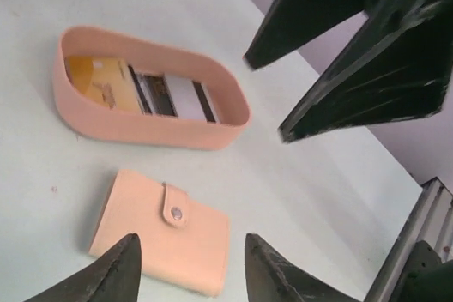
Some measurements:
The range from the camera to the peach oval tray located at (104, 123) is 0.294 m.
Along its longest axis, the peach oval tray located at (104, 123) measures 0.189 m.
